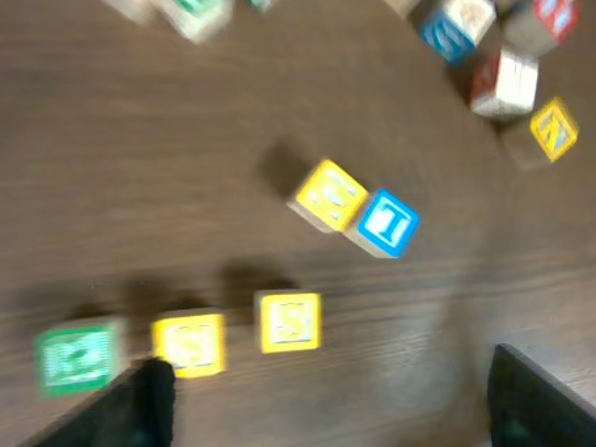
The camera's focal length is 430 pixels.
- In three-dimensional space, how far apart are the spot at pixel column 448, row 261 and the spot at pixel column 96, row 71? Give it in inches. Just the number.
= 9.8
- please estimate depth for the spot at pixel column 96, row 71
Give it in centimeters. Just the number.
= 24.7
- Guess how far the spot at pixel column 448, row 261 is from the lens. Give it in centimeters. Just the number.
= 28.9
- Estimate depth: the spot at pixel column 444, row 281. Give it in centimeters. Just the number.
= 28.7
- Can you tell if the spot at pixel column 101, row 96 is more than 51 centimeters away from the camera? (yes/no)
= no
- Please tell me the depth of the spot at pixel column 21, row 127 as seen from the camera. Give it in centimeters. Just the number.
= 23.7
